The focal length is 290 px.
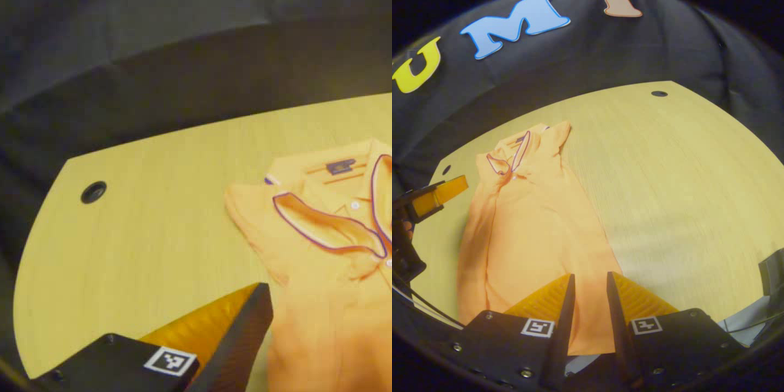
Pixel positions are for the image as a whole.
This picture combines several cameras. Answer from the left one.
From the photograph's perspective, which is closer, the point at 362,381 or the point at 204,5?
the point at 362,381

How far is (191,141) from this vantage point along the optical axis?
1.757 feet

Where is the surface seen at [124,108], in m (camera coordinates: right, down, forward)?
(-0.177, -0.205, 0.616)

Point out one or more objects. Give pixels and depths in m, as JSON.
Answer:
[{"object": "orange shirt", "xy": [345, 302], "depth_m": 0.223}]

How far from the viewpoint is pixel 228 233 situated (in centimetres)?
34.5

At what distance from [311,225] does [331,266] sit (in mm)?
62

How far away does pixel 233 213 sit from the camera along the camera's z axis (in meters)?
0.358

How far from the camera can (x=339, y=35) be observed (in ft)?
1.296

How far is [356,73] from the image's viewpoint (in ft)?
1.439

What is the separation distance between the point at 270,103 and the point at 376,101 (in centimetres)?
21.4

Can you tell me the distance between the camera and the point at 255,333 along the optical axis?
12.0 cm

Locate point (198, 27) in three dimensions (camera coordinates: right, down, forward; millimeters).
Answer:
(-32, -340, 458)

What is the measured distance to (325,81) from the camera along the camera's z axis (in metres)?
0.469

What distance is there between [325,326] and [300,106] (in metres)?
0.457

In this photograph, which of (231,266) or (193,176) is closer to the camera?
(231,266)

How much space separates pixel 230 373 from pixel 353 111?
512 millimetres

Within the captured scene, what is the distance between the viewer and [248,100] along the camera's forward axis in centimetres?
53.7

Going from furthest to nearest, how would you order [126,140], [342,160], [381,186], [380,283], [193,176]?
[126,140] → [193,176] → [342,160] → [381,186] → [380,283]
